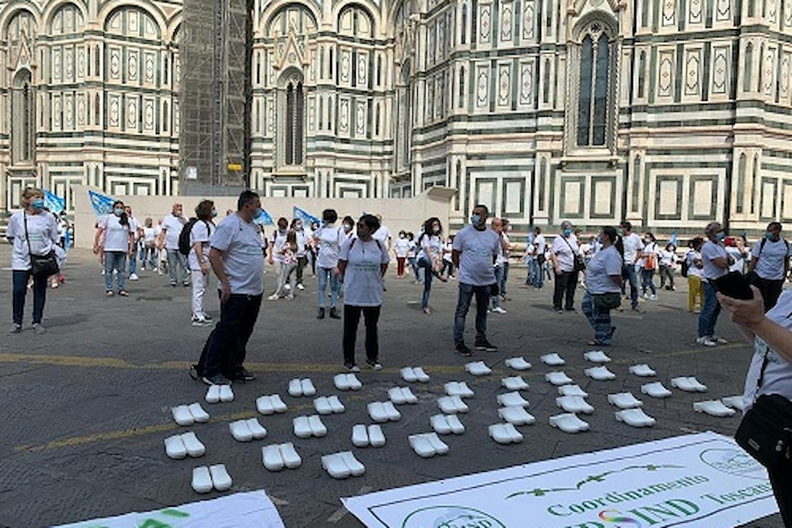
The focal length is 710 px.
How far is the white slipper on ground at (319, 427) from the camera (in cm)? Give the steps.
Edge pixels: (314, 414), (321, 437)
Real size ≈ 17.0 cm
Size in the image = √((321 − 314)² + (437 − 414)²) = 24 px
Distance = focal length × real size ÷ size in the image = 710 × 17.0 ÷ 24 = 502.9 cm
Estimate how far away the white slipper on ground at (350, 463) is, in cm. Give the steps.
Edge pixels: (346, 451), (361, 476)
Real size ≈ 17.5 cm
Size in the image = √((361 − 346)² + (476 − 451)²) = 29 px
Distance = focal length × real size ÷ size in the image = 710 × 17.5 ÷ 29 = 428.4 cm
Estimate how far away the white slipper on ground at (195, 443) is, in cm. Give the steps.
Edge pixels: (188, 432), (199, 457)
Real size ≈ 17.7 cm
Size in the image = √((199 − 188)² + (457 − 432)²) = 27 px
Distance = focal length × real size ÷ size in the image = 710 × 17.7 ÷ 27 = 465.4 cm
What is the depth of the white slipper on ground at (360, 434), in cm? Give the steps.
Edge pixels: (360, 424), (360, 447)
Real size ≈ 16.5 cm
Size in the image = 447 − 424 = 23 px
Distance = focal length × real size ÷ size in the image = 710 × 16.5 ÷ 23 = 509.3 cm
